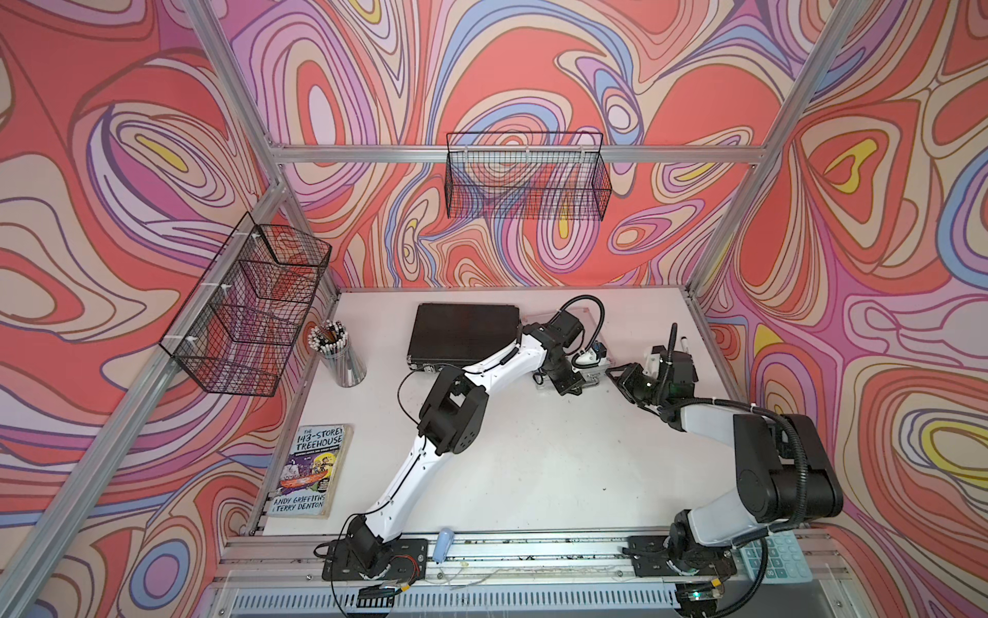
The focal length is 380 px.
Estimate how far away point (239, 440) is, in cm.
81.8
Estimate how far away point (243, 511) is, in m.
0.821
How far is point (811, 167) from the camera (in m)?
0.803
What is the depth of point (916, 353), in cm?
59.9
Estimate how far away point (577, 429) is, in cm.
92.6
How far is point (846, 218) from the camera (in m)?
0.713
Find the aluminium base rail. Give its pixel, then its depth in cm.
(650, 567), 73.5 cm
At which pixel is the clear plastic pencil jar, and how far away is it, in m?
(329, 337), 0.911 m
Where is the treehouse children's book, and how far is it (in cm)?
(315, 465), 83.9 cm
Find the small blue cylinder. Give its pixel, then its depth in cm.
(444, 537), 74.1 cm
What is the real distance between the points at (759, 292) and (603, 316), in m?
0.436
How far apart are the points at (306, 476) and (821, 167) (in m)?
1.265
